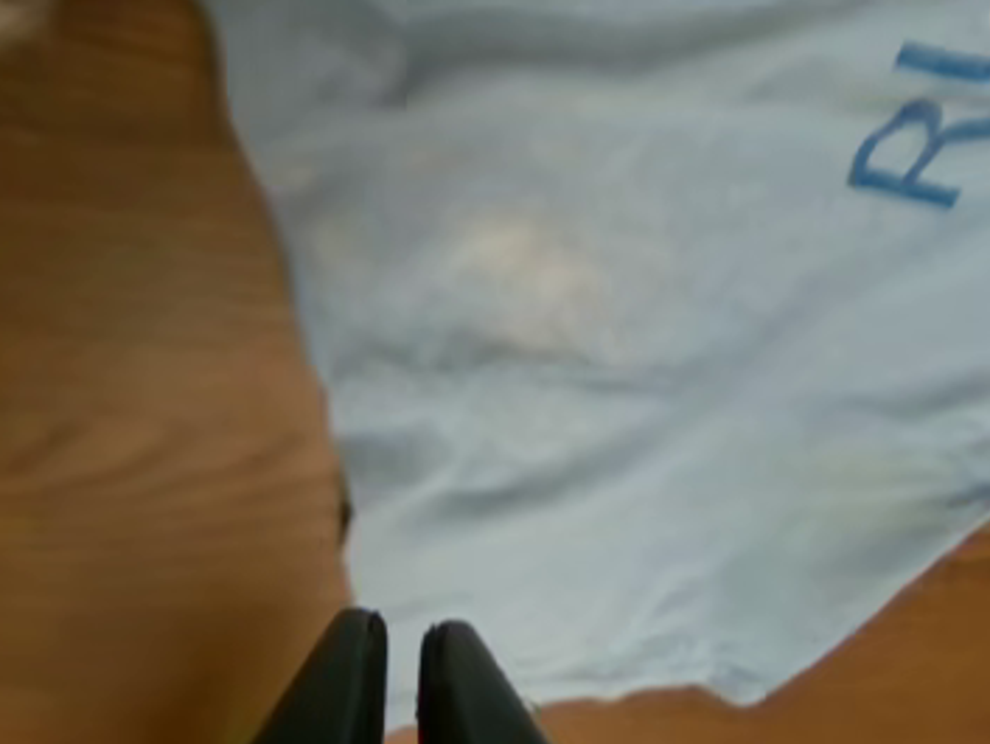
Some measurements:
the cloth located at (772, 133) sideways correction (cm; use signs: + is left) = -8.7
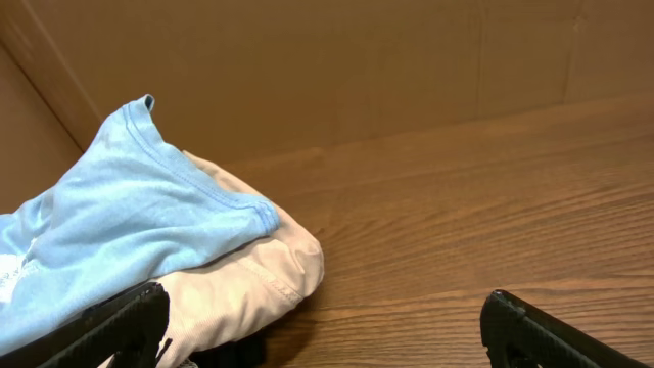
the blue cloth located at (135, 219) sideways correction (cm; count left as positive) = 14.1
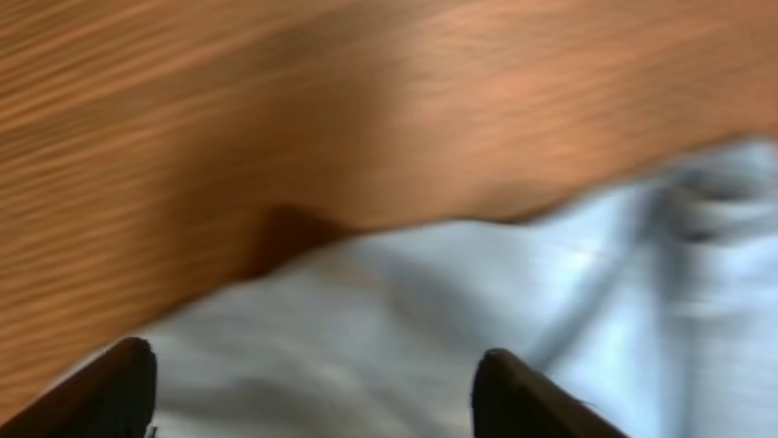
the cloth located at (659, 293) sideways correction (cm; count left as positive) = -10.5
